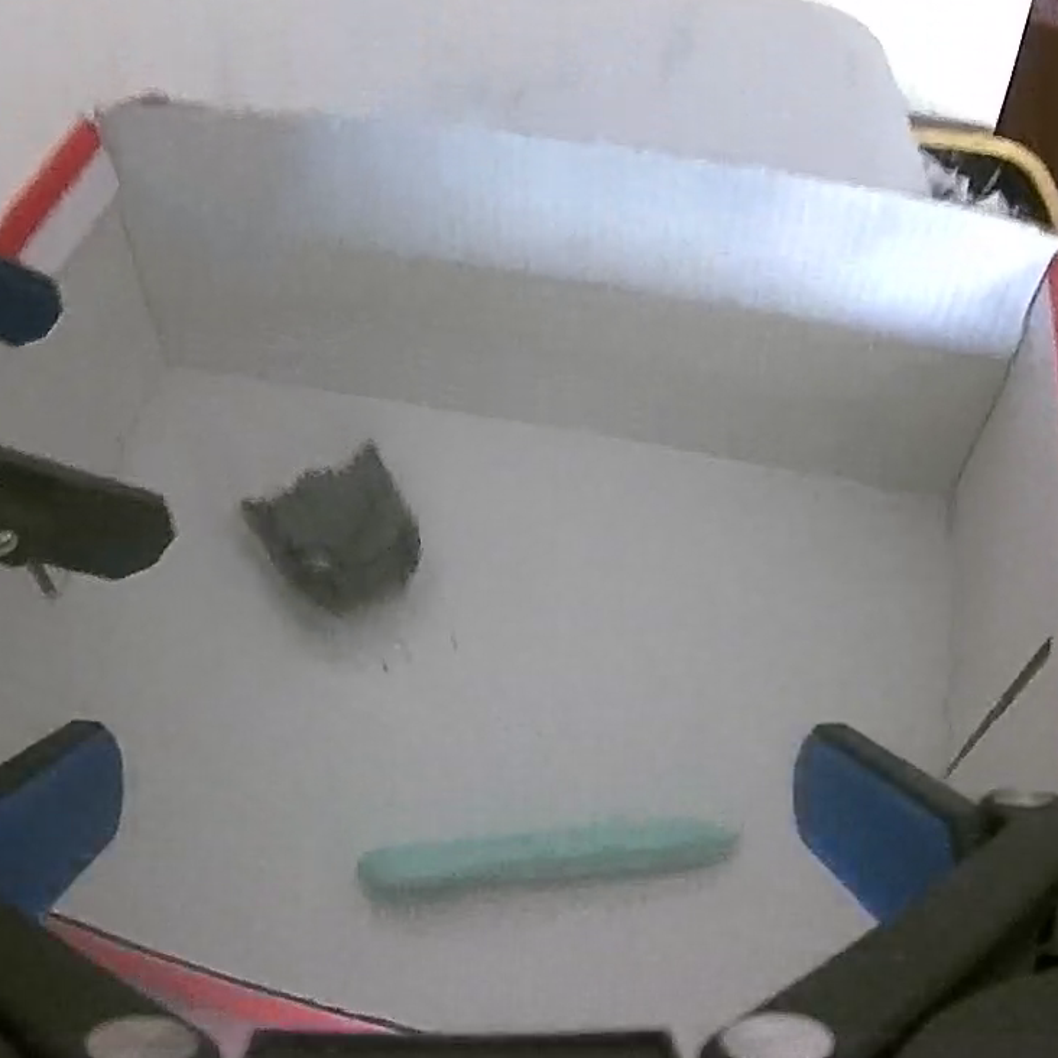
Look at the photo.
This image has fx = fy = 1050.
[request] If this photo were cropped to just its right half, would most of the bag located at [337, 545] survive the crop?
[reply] no
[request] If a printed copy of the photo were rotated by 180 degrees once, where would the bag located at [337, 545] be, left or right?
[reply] right
